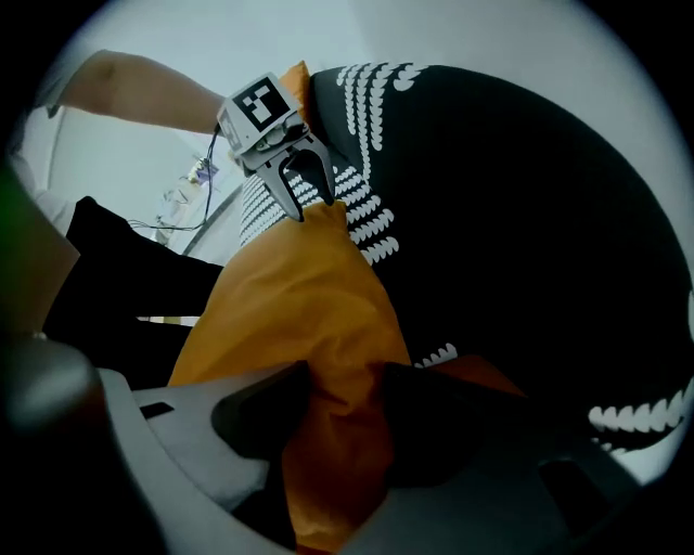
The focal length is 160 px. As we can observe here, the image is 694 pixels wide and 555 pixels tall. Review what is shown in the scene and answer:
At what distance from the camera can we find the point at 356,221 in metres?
0.40

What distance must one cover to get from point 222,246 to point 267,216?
1.27 meters

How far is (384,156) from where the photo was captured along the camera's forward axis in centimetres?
27.1

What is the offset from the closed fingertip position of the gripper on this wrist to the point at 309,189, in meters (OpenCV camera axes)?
(-0.122, -0.355, 0.377)

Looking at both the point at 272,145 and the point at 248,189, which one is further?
the point at 248,189

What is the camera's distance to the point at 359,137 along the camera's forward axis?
30.4cm

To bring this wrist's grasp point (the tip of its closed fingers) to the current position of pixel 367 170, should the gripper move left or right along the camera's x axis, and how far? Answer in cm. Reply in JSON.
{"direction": "right", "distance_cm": 5.3}

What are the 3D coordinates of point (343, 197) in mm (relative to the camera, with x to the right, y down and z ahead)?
(-17, -238, 434)

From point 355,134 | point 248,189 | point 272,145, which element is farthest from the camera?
point 248,189

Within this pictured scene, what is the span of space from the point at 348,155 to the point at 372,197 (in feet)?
0.60

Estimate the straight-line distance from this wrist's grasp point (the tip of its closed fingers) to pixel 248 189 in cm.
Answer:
97.7

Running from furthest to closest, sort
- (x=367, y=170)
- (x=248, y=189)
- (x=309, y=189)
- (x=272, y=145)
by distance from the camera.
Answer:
(x=248, y=189) > (x=309, y=189) > (x=367, y=170) > (x=272, y=145)

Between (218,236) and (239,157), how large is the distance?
6.111 ft

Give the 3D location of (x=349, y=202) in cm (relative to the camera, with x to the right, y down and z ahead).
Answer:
(0.1, -21.8, 42.2)

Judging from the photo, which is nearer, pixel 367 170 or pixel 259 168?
pixel 259 168

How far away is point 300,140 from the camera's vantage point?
19.1 cm

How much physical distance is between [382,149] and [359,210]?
0.17m

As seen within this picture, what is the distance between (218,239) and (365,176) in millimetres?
1819

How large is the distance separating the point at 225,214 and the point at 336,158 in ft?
5.88

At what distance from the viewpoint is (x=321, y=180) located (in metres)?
0.23

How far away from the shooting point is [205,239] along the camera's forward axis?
1.64 m

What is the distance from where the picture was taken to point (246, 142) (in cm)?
13.9

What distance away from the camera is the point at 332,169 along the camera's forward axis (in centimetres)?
23.5

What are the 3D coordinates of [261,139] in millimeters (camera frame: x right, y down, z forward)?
(-113, -185, 157)

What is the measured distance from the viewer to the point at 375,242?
37.1 cm

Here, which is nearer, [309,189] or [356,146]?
[356,146]
